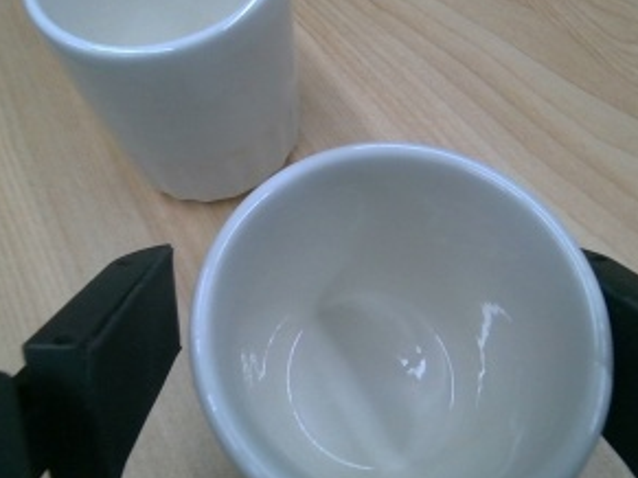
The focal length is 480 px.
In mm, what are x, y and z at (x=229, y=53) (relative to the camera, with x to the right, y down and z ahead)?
(-20, -41, 104)

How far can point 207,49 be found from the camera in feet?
0.327

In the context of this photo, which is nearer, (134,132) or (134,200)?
(134,132)

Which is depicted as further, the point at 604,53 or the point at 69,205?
the point at 604,53

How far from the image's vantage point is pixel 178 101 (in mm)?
109

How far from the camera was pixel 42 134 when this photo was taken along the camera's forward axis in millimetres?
175

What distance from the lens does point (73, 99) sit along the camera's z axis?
0.182m

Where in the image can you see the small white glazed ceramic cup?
(404, 325)

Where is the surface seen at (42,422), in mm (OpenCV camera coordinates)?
(-37, 25, 64)

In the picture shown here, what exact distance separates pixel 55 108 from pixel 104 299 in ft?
0.455

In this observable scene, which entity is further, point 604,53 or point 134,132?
point 604,53

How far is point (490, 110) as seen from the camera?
0.571 feet

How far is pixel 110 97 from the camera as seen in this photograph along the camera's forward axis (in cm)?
11.0

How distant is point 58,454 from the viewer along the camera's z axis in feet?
0.214

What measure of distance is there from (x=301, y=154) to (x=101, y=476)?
12.3 centimetres

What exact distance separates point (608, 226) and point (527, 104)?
5.3 centimetres

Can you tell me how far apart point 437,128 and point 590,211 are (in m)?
0.058

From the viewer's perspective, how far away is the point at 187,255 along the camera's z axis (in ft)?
0.501
